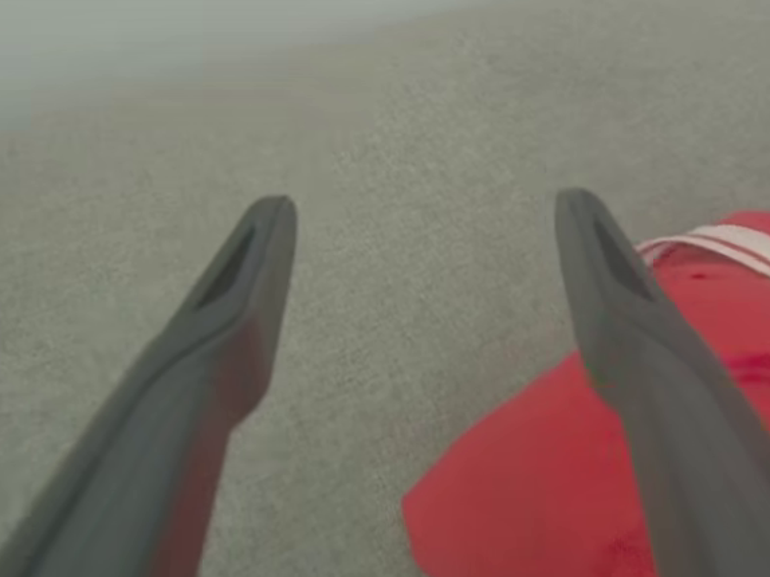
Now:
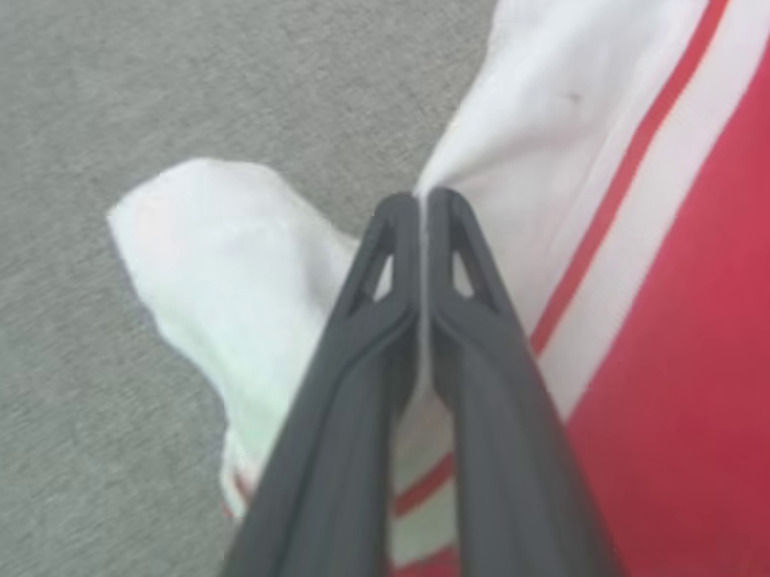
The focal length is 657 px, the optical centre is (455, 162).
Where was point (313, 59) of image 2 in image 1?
hidden
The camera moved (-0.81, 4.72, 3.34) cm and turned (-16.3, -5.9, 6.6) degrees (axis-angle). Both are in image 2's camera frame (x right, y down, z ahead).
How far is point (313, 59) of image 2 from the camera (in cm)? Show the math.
In image 1: hidden, so can't triangulate
Estimated depth ≈ 22.0 cm
